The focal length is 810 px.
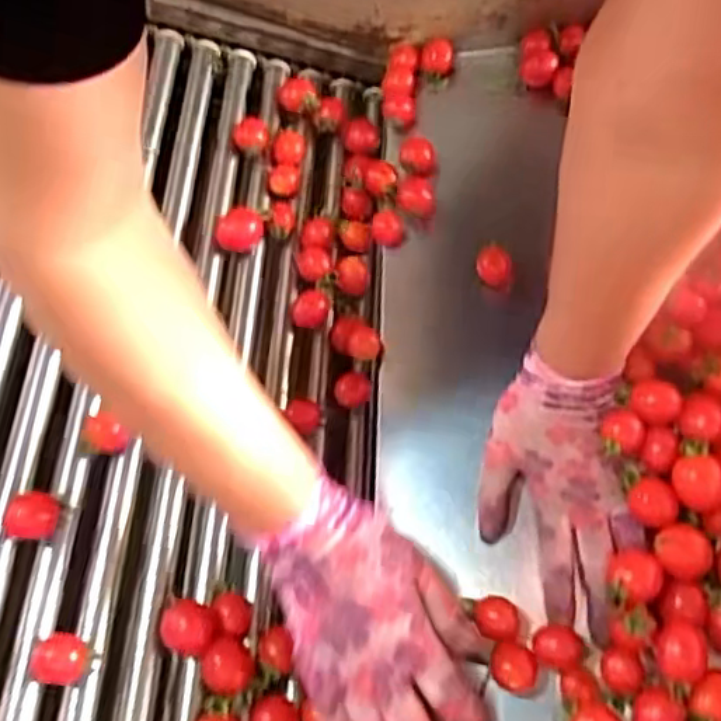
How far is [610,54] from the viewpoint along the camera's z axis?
1.024ft

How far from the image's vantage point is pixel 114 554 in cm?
51.9

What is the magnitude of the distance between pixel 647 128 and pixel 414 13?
39.5 cm

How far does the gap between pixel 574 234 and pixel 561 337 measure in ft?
0.269

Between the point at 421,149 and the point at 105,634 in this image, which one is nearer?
the point at 105,634

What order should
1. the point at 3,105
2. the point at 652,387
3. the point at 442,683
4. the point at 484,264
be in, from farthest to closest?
the point at 484,264
the point at 652,387
the point at 442,683
the point at 3,105

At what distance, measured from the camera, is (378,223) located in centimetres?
61.6

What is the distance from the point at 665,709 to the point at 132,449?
13.85 inches

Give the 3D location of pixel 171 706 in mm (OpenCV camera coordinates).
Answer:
(-110, 202, 502)

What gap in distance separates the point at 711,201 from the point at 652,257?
0.046 m

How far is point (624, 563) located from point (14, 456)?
376mm

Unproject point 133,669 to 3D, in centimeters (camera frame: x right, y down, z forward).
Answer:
(-13.3, 18.1, 50.2)

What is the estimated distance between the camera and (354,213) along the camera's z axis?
2.122 feet

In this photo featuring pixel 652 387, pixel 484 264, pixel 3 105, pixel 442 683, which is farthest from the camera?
pixel 484 264

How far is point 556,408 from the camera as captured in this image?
508 millimetres

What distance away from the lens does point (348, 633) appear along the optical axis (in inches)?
17.98

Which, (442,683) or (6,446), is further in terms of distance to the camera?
(6,446)

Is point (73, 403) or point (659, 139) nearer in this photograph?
point (659, 139)

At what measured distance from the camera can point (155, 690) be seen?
19.75 inches

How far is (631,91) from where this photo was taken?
31.2cm

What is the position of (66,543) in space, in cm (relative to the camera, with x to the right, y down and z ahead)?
(-17.9, 11.0, 51.2)

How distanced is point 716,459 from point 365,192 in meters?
0.328

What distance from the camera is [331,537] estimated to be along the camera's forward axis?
46.2 centimetres
